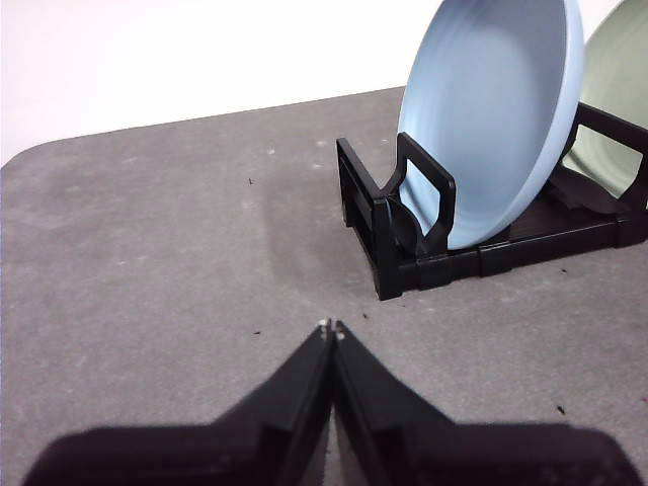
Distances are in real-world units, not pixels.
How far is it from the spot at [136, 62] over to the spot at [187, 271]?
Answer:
About 439 millimeters
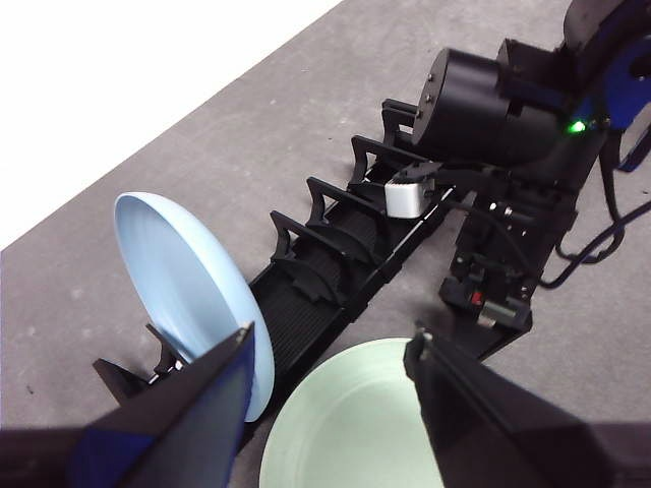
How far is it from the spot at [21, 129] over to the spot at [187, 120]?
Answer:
About 239 millimeters
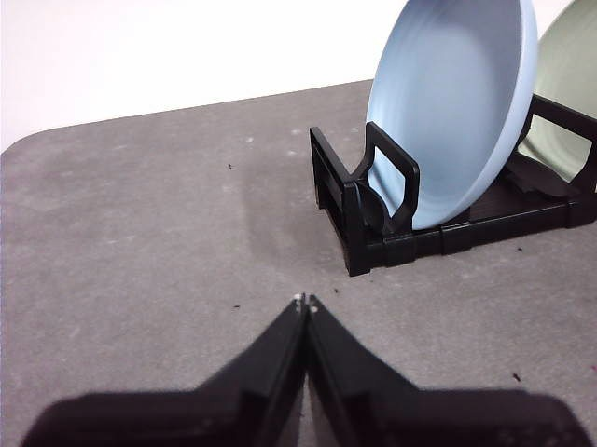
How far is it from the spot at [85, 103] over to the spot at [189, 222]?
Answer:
About 420 millimeters
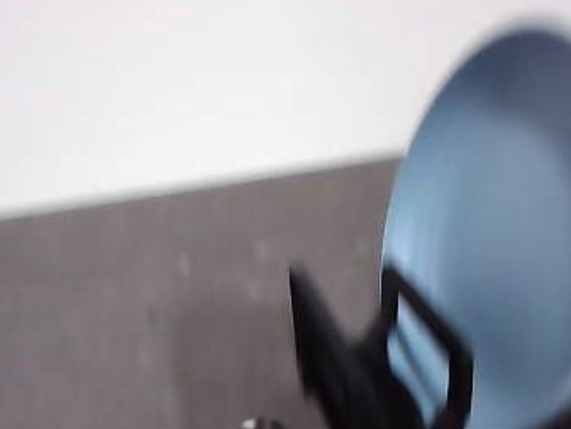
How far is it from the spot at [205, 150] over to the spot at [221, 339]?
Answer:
About 319 millimeters
